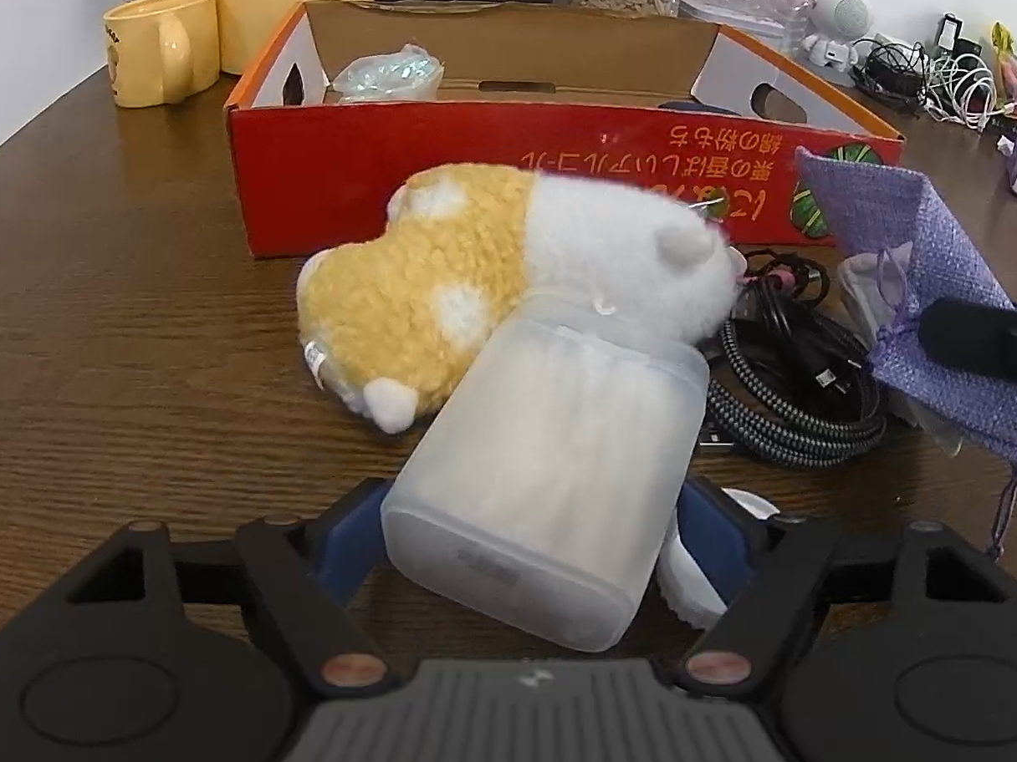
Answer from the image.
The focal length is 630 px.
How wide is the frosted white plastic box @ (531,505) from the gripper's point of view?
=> That'd be about 5.6 cm.
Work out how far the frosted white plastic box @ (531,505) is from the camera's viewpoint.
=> I'd estimate 12.2 cm.
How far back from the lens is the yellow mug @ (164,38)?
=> 33.6 cm.
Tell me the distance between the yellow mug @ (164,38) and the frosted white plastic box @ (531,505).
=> 40.9 cm or so.
